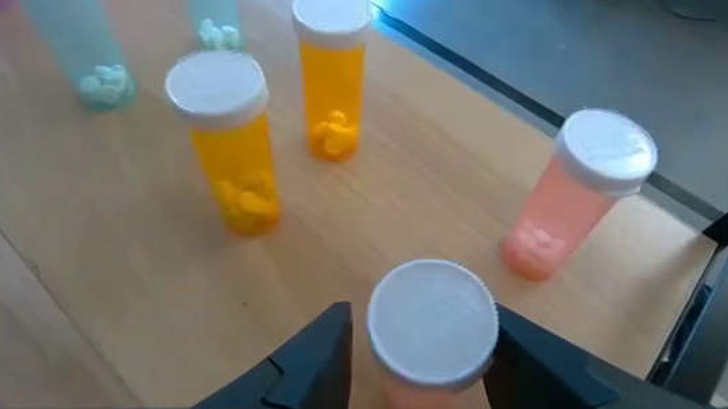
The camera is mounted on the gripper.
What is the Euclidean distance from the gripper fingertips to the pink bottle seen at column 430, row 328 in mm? Around 22 millimetres to the pink bottle seen at column 430, row 328.
